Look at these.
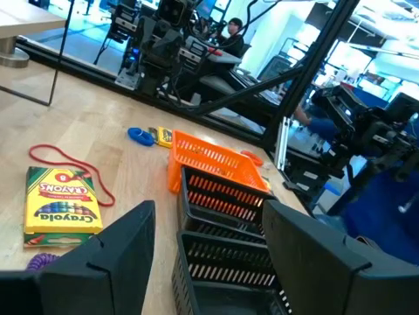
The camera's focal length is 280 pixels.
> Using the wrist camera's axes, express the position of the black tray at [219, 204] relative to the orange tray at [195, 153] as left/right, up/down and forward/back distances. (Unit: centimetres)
Right by 3.0 centimetres, down by 7.6 centimetres, back by 8.9 centimetres
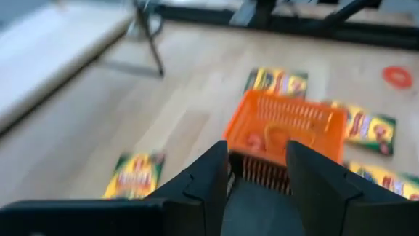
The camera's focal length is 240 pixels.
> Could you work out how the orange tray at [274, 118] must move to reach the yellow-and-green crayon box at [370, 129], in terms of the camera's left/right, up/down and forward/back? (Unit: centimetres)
Right by 14.3 centimetres, down by 1.4 centimetres, back by 3.6 centimetres
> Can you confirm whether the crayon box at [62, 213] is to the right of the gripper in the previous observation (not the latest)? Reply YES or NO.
NO
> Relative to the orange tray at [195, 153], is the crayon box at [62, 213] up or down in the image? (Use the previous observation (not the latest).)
Down
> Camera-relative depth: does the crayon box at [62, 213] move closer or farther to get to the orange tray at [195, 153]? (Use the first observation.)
Farther
